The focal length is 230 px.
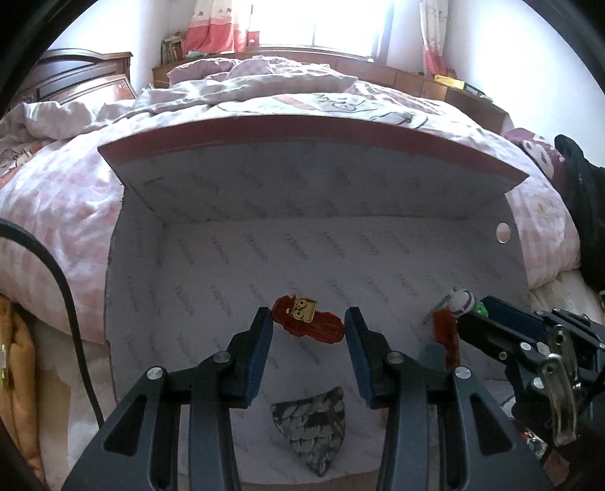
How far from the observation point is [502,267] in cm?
14.8

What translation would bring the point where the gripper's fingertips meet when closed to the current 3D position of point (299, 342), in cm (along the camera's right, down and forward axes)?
(-0.5, 2.1, 0.8)

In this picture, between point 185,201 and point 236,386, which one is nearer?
point 236,386

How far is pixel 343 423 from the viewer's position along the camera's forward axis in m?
0.099

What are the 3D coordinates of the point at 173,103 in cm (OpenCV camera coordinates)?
(-22.7, -25.3, 28.2)

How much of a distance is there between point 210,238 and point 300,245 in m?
0.064

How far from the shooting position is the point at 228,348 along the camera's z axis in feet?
0.280

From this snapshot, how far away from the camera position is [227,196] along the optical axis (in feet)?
0.435

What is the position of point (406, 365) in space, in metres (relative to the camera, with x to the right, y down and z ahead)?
(0.036, 0.040, 0.072)

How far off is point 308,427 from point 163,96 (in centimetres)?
50.9

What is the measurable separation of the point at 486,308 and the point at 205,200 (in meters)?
0.198

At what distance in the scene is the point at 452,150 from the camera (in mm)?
101

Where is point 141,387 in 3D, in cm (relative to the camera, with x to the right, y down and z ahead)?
(-5.7, 4.6, 5.4)

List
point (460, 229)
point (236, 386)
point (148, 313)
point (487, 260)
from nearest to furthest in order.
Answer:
point (236, 386) → point (148, 313) → point (487, 260) → point (460, 229)

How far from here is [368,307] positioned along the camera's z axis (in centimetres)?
15.2

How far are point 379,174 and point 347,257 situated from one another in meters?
0.062

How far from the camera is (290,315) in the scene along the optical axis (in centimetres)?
11.5

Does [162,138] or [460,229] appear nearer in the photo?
[162,138]

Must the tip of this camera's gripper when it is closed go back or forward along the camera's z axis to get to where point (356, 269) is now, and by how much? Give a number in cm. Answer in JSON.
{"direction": "forward", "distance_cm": 2.9}

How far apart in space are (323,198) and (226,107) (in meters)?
0.231

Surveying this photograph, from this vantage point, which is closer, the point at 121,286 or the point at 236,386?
the point at 236,386

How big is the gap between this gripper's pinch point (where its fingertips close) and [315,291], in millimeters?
24

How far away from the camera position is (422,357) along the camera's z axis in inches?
5.59

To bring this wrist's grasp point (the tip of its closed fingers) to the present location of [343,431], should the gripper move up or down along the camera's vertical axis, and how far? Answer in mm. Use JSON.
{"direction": "down", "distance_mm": 61}

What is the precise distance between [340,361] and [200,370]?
3.76 inches

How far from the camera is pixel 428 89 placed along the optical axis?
1.611 m

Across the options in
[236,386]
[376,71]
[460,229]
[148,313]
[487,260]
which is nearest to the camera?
[236,386]
